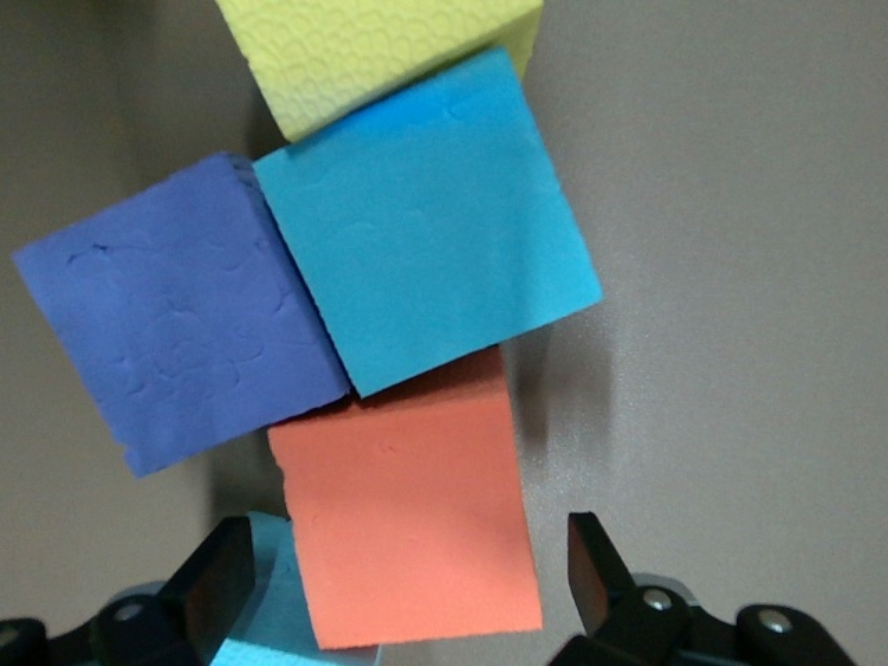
### To crop this photo so the purple block located at (174, 299) stays in but the orange block located at (403, 482) is cut off, which side should I trim from, right or left?
Right

### An instruction says 'move ___ from the orange block located at (403, 482) to reach the purple block located at (174, 299)' in the camera's view. Which word would make it wrong, right or left?
Right

### If the photo were read like a map with north at the top, which of the purple block located at (174, 299) or the orange block located at (403, 482) would be further north?
The purple block

